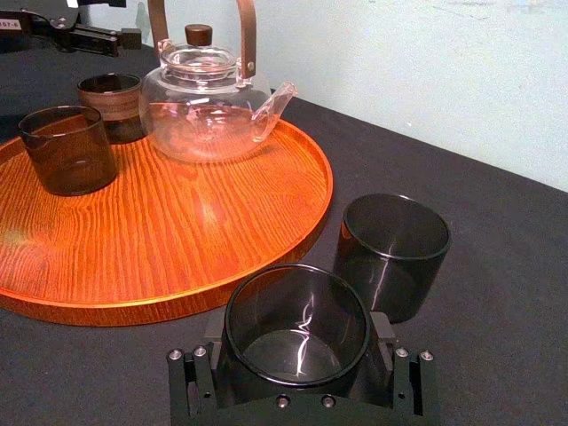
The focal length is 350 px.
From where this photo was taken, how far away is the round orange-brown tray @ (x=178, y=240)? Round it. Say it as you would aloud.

twenty-seven centimetres

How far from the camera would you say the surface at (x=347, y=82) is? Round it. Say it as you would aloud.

forty-nine centimetres

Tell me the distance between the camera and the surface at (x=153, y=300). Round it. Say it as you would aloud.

twenty-one centimetres

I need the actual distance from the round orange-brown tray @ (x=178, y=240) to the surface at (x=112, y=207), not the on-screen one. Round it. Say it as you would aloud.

eight centimetres

